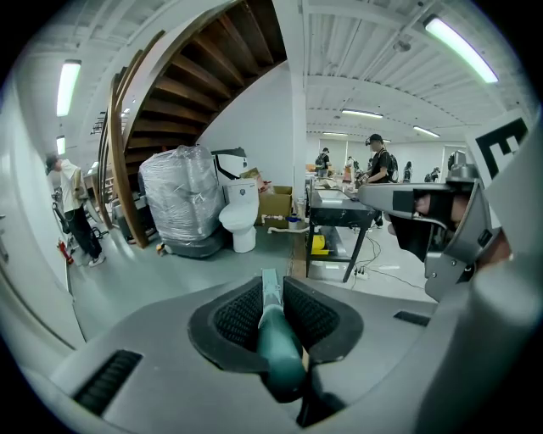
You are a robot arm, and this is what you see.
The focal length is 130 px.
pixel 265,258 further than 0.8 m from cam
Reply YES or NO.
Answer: YES.
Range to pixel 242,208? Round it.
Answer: 1.4 m.
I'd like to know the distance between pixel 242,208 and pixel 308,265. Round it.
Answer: 0.9 m.
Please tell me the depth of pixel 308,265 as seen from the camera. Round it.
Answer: 1.2 m.
